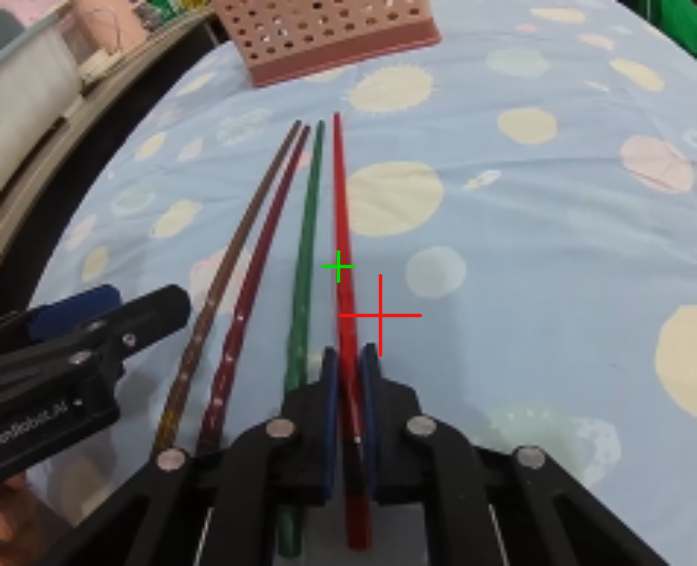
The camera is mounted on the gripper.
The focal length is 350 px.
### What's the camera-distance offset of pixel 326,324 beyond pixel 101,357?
Estimated 5.1 cm.

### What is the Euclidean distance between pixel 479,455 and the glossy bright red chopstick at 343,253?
Somewhere around 10.5 cm.

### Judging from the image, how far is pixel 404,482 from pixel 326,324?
Best guess: 8.2 cm.

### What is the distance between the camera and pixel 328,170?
It's roughly 19.2 cm from the lens.

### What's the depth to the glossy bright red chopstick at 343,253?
The camera is 15.6 cm from the glossy bright red chopstick at 343,253.

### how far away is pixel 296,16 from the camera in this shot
Maybe 23.3 cm.

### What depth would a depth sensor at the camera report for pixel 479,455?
Close to 7.2 cm.

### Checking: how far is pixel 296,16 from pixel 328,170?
They're about 16.8 cm apart.

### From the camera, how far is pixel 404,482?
6.6 cm, roughly.

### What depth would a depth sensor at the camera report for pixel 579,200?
Roughly 13.3 cm.

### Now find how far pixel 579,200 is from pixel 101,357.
Roughly 19.8 cm.

